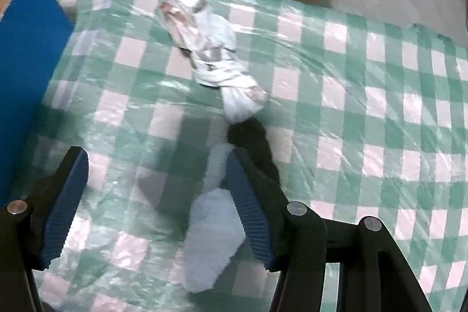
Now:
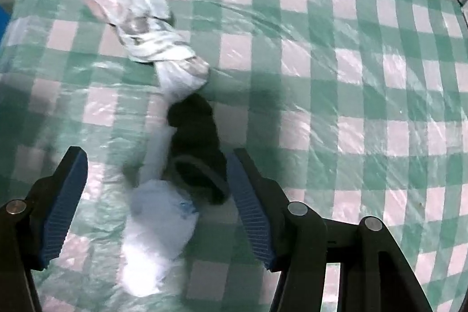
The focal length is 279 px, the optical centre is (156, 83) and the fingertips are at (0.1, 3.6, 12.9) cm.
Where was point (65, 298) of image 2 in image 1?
[117, 296]
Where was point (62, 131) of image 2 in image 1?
[128, 141]
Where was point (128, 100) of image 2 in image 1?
[192, 118]
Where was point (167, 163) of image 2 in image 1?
[225, 176]
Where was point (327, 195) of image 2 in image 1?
[351, 209]
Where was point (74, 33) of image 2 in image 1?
[142, 51]
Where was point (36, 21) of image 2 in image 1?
[105, 35]
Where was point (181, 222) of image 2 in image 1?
[237, 228]
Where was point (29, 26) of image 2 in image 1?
[98, 40]
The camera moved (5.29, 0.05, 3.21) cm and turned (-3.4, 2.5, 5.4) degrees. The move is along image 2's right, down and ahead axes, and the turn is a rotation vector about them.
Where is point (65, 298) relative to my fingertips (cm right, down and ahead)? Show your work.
Same point in image 1: (117, 296)
Lens distortion: too large to triangulate
Depth ≈ 18.2 cm
Right of the camera ≈ -8.1 cm
Down from the camera ≈ 19.0 cm
From the fingertips = (right, down, depth) − fingertips = (-8.1, 19.0, 18.2) − (0.1, 3.6, 12.9) = (-8.2, 15.4, 5.3) cm
Is that point where the fingertips would close? no
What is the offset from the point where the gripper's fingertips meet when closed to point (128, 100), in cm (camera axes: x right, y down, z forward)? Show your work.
Same point in image 1: (192, 118)
Lens distortion: small
Corrected for the turn = (192, 118) rotated by (3.4, -2.5, -5.4) degrees = (182, 98)
Shift in x = 182 − 128 = 54 px
Pixels from centre = 182 − 156 = 26 px
Depth = (focal length × move right − pixels from centre × move ahead) / shift = (279 × 5.29 − 26 × 3.21) / 54 = (1475.91 − 83.46) / 54 = 1392.45 / 54 = 25.8 cm
Right of the camera = (x − centre x) × depth / focal length = (128 − 156) × 25.8 / 279 = -2.6 cm
Down from the camera = (y − centre y) × depth / focal length = (100 − 83) × 25.8 / 279 = 1.6 cm
From the fingertips = (right, down, depth) − fingertips = (-2.6, 1.6, 25.8) − (0.1, 3.6, 12.9) = (-2.7, -2.0, 12.9) cm
Is that point where the fingertips would close? no
